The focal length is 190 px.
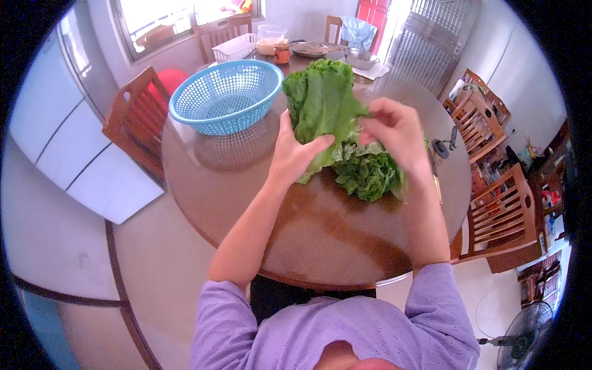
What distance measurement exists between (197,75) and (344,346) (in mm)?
740

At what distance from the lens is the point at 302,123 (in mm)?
283

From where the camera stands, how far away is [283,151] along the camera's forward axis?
0.923ft

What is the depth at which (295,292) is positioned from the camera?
511 mm

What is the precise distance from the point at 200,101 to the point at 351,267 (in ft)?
2.274

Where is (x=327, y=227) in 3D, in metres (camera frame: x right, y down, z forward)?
(0.102, 0.083, 0.495)

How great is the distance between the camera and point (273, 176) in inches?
11.19

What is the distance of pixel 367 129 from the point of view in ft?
0.789

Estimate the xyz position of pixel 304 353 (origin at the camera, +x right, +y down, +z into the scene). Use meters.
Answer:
(0.019, 0.196, 0.175)

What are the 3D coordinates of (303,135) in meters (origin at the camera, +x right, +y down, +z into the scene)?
(0.023, -0.099, 0.295)

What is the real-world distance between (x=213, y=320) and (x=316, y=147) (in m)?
0.296

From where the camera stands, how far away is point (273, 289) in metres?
0.527

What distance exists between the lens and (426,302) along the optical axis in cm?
19.5

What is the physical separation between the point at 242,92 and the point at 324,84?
414mm

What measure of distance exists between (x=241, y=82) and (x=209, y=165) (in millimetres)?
303

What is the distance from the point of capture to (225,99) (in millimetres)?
534

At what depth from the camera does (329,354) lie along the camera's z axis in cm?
15.6
